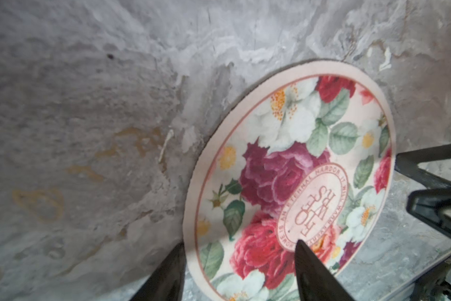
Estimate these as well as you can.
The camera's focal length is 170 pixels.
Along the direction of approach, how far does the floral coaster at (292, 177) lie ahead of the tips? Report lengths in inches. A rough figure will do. 1
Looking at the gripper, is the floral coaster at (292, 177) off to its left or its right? right
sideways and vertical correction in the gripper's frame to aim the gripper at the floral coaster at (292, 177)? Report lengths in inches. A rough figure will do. right by 1, then up by 1
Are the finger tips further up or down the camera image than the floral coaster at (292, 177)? down
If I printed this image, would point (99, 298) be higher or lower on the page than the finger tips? lower
